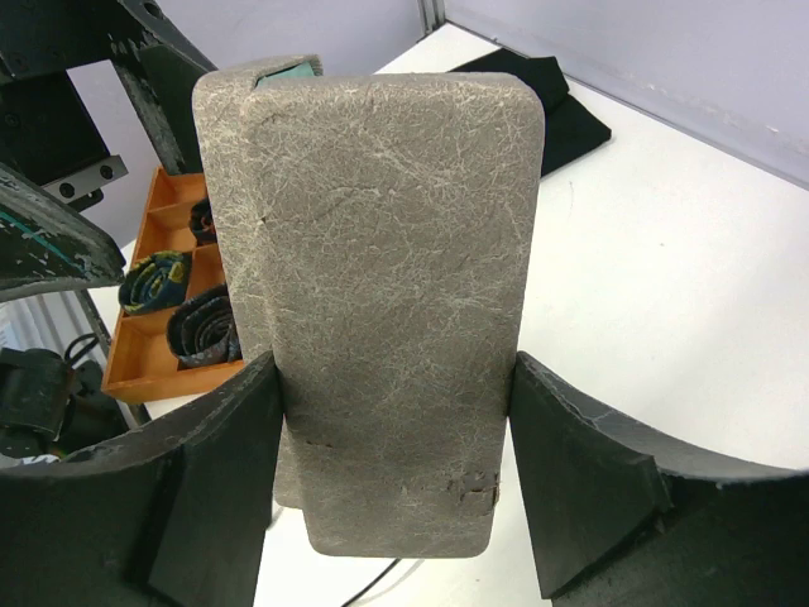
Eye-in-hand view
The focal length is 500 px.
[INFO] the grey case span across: 7.9 cm.
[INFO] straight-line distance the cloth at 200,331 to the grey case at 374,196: 46.2 cm.
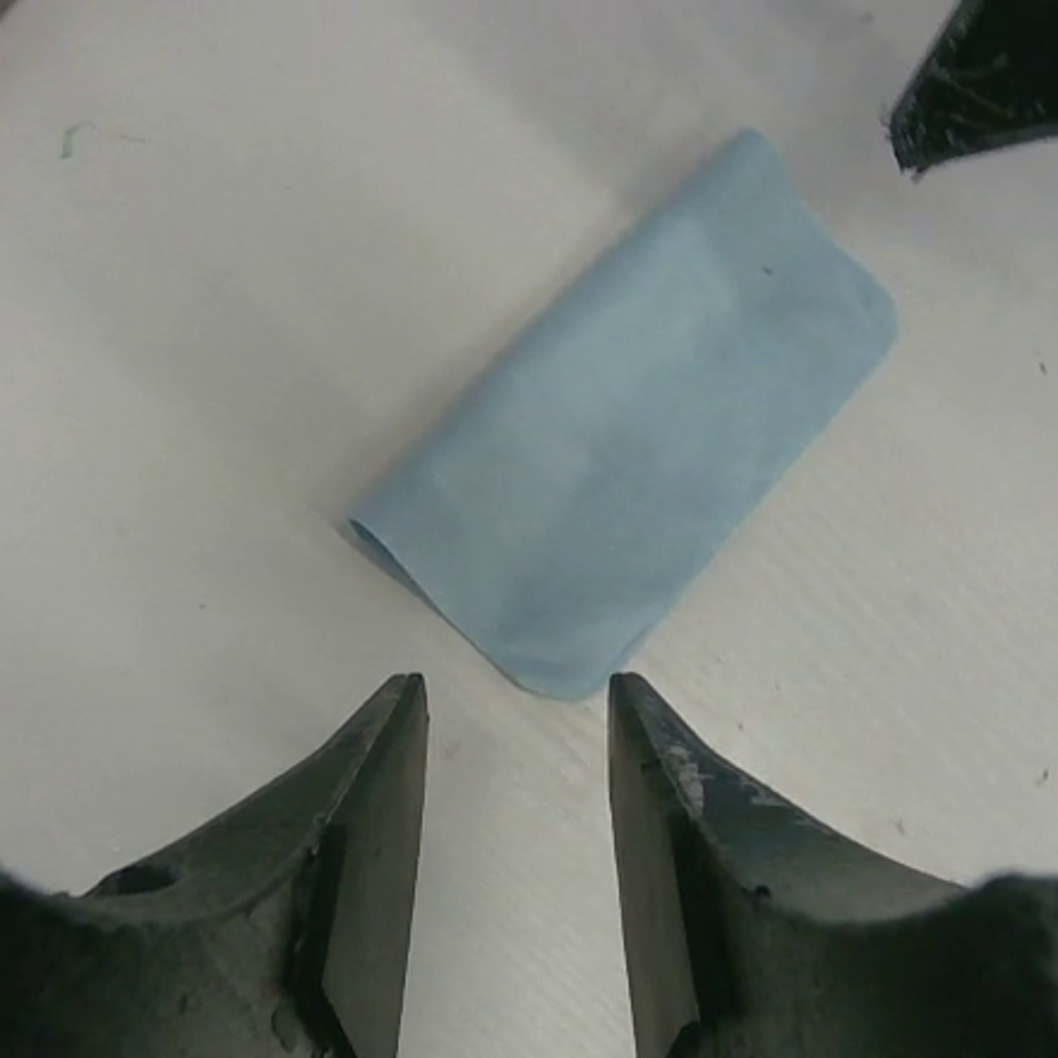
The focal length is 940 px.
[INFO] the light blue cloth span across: 6.5 cm.
